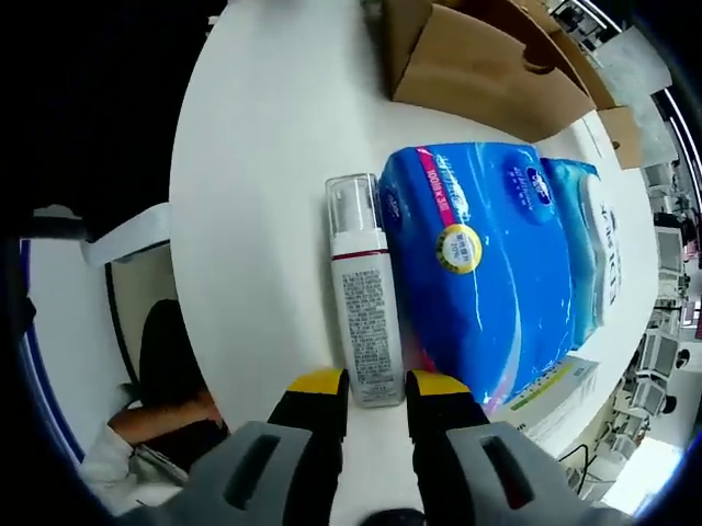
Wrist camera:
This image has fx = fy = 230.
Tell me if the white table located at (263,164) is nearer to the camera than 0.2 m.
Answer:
yes
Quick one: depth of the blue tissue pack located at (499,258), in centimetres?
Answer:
around 8.4 cm
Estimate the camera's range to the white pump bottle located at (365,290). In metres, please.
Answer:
around 0.104 m
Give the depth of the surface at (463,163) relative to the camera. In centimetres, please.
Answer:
around 8.5 cm
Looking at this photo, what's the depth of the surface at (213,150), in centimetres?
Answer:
around 12.3 cm
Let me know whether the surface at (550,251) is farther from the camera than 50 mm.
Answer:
yes
